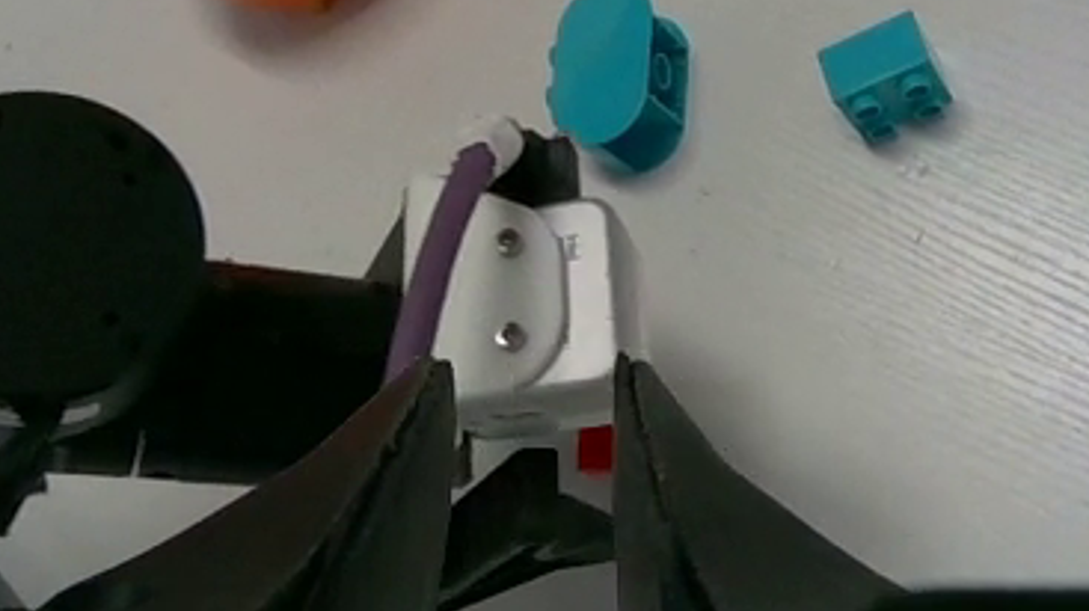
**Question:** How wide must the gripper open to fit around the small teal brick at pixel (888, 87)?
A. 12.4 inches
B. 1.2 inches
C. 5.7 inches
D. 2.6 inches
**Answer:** B

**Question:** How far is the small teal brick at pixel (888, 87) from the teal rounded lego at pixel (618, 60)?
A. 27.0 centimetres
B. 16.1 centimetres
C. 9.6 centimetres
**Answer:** C

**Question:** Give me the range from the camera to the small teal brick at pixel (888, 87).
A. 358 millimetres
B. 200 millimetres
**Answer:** A

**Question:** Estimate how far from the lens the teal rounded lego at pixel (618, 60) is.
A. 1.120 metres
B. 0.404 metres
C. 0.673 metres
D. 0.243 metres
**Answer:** B

